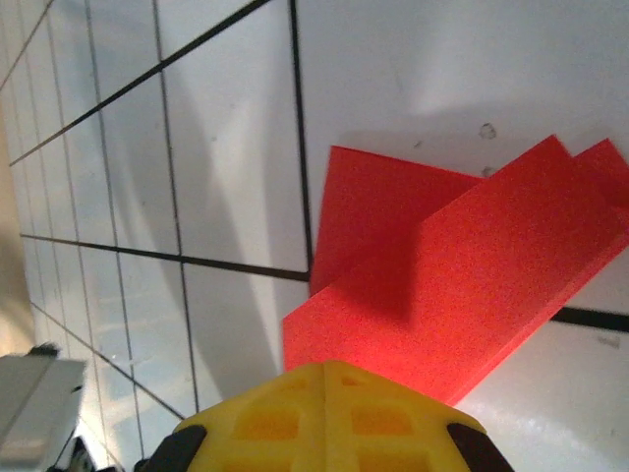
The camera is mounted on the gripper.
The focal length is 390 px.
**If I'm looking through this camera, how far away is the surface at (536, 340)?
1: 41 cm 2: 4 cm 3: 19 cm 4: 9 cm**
4: 9 cm

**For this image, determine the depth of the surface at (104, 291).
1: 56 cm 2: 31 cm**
2: 31 cm

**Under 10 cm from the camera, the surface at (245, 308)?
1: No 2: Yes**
1: No

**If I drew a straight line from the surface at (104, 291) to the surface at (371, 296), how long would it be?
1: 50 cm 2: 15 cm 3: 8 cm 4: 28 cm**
4: 28 cm

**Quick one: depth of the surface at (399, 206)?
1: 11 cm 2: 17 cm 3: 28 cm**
1: 11 cm

